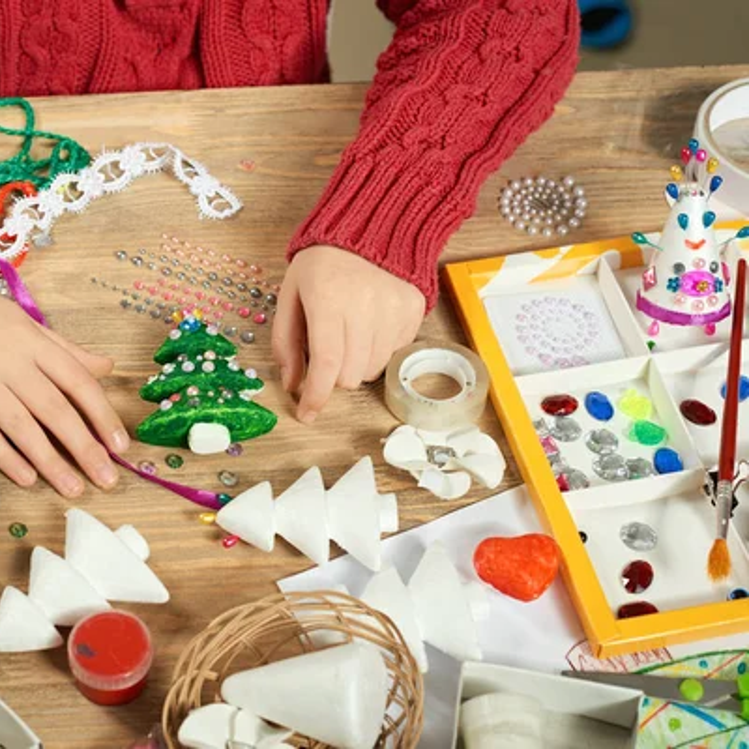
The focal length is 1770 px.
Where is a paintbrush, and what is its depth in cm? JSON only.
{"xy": [729, 442], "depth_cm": 87.7}
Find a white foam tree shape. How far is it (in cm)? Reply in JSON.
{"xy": [75, 585], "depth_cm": 83.5}
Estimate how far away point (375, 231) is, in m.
0.952
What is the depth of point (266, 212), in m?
1.008
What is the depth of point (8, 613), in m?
0.825
